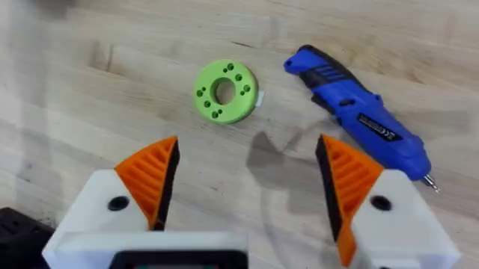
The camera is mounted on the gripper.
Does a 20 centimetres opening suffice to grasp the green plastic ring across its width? yes
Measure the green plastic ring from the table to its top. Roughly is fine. about 2 centimetres
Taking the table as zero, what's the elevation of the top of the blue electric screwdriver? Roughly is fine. about 5 centimetres
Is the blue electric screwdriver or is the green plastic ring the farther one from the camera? the green plastic ring
